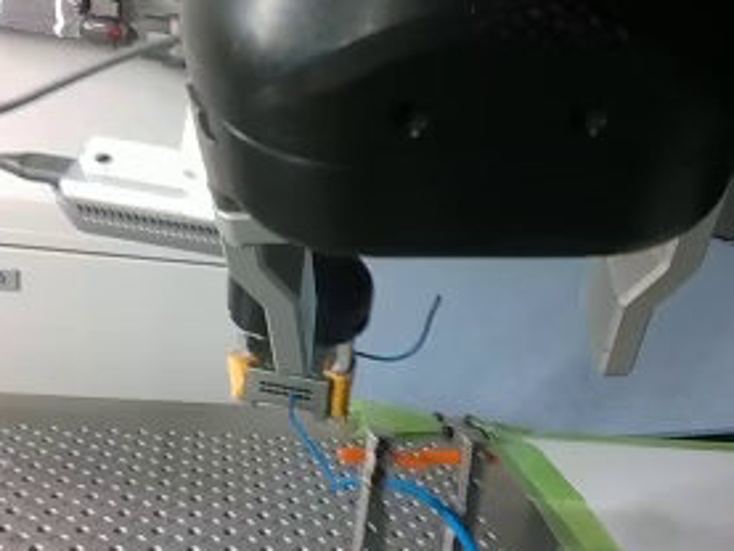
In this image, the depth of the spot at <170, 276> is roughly 42.5 inches.
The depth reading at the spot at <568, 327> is 36.5 inches.
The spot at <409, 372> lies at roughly 33.4 inches from the camera.
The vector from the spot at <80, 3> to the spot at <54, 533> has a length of 36.1 inches.
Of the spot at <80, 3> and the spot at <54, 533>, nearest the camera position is the spot at <54, 533>.
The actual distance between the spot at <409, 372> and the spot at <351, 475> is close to 11.8 inches.
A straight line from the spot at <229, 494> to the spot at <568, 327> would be 21.0 inches long.
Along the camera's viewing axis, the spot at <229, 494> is 20.0 inches out.
